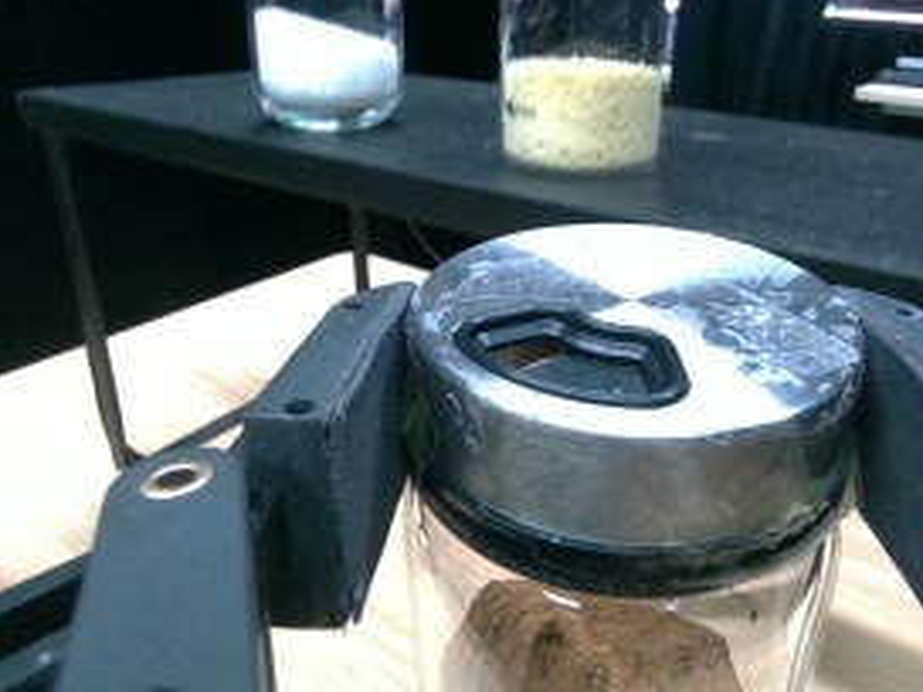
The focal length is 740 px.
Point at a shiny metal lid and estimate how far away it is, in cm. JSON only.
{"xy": [639, 354], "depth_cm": 8.2}
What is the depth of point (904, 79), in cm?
148.6
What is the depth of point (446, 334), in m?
0.083
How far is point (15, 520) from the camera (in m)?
0.388
